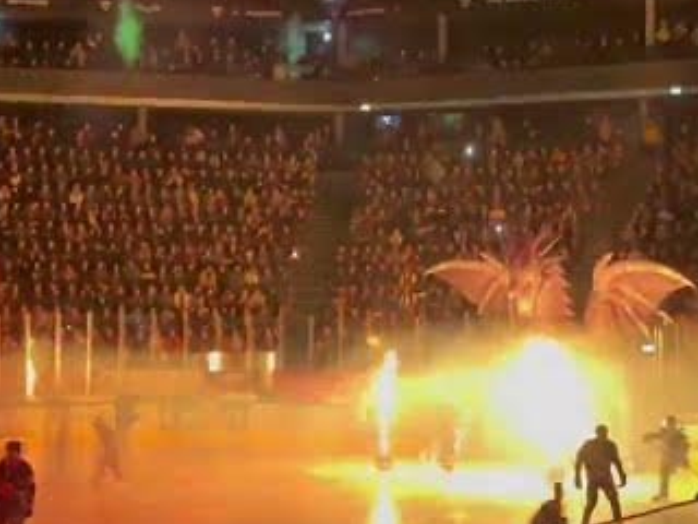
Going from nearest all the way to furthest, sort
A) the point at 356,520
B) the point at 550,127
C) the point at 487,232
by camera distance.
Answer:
the point at 356,520 < the point at 487,232 < the point at 550,127

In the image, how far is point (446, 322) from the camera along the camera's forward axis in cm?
3106

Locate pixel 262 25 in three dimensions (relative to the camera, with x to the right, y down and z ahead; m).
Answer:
(-2.37, -6.51, 45.55)

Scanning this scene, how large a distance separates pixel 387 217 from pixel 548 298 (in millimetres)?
9940

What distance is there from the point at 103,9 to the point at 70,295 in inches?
468

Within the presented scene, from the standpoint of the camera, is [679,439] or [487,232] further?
[487,232]

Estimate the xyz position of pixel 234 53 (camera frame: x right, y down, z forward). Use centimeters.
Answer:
(-297, -539, 4291)

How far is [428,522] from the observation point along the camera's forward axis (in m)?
19.6

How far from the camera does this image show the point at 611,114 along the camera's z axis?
1618 inches

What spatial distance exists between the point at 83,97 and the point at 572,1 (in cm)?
1232

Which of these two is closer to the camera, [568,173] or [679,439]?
[679,439]

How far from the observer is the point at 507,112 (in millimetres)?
42806

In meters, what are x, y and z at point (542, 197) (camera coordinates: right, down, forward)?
(4.17, -1.39, 35.90)

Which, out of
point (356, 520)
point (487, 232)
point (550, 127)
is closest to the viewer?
point (356, 520)

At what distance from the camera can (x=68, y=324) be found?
1215 inches

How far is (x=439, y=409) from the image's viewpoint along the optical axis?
88.5ft

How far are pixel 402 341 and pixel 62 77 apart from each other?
13.7 metres

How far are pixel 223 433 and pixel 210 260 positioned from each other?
6.11 meters

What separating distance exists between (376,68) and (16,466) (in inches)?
1100

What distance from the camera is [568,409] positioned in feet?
91.8

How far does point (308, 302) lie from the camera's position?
3703 cm

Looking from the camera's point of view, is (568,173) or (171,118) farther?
(171,118)

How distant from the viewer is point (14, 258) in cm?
3403
